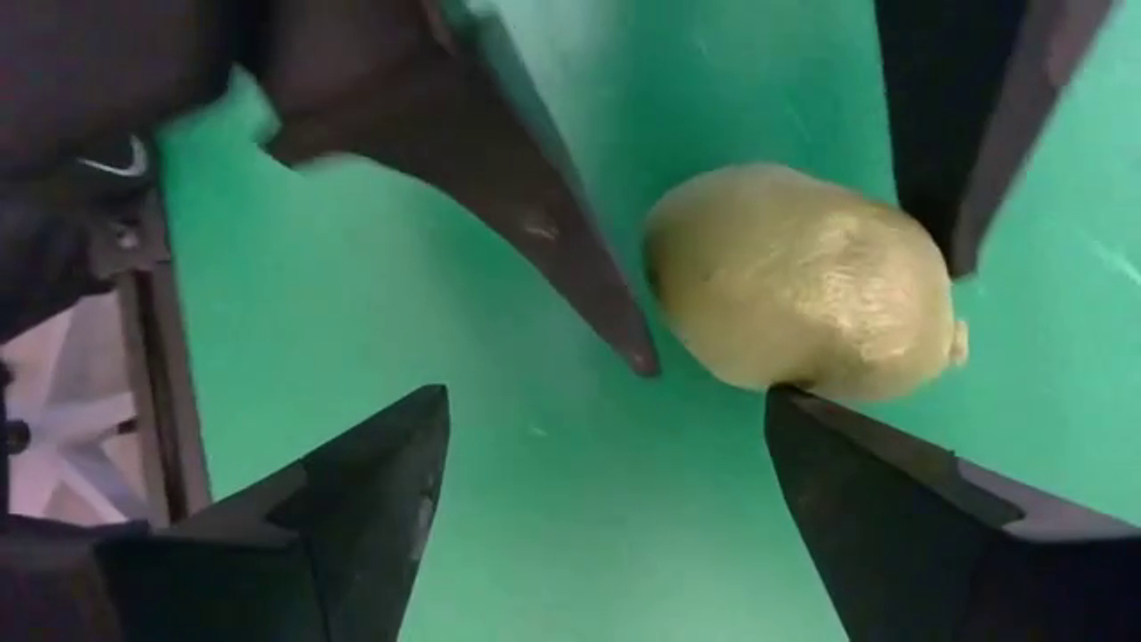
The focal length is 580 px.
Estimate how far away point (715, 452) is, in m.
0.145
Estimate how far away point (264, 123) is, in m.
0.171
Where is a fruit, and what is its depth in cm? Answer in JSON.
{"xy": [804, 277], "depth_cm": 9.9}
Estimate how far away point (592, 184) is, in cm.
15.8
